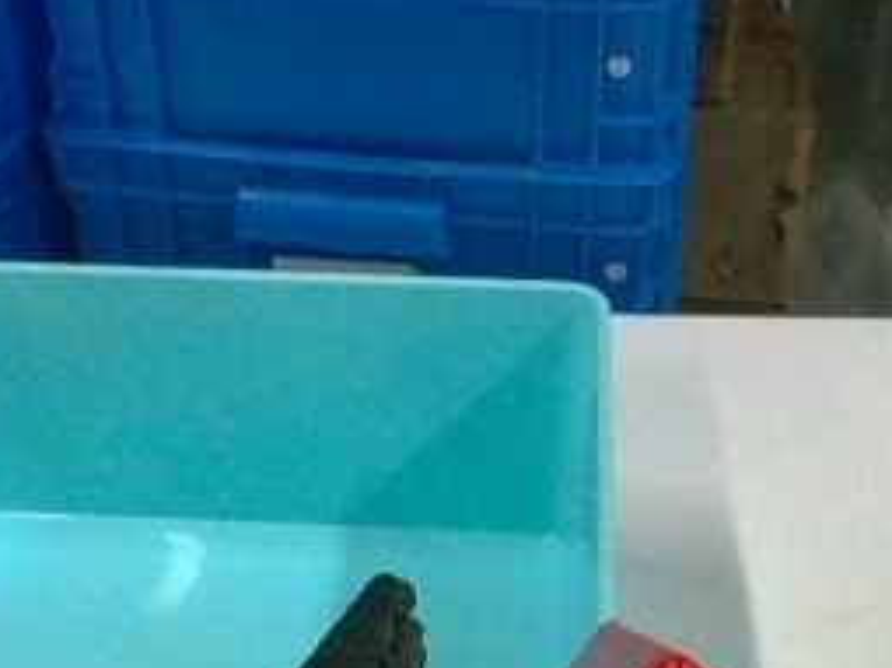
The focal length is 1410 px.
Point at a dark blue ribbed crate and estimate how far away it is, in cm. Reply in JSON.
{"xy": [152, 201], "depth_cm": 70.1}
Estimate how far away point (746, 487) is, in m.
0.54
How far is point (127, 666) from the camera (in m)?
0.45
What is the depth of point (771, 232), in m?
1.14
